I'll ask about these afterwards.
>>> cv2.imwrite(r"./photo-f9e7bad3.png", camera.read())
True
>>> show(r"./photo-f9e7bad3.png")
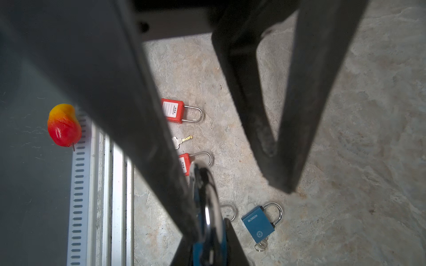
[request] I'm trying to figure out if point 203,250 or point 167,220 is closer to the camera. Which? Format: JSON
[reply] {"value": "point 203,250"}
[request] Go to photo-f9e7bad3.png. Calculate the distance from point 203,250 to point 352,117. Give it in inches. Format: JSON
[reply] {"value_in": 14}
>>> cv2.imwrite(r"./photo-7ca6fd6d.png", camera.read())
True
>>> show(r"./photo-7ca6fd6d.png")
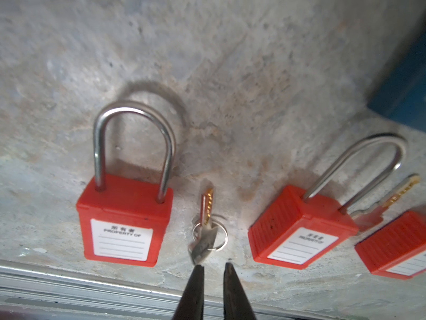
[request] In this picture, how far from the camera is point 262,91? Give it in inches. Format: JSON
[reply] {"value_in": 3}
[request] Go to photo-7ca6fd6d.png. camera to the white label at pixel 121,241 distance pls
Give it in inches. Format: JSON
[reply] {"value_in": 3}
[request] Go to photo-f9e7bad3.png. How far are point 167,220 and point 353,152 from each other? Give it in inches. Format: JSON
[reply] {"value_in": 14}
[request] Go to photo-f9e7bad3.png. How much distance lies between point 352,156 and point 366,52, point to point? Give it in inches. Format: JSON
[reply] {"value_in": 8}
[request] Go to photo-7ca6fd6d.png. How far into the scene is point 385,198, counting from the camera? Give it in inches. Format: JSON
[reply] {"value_in": 4}
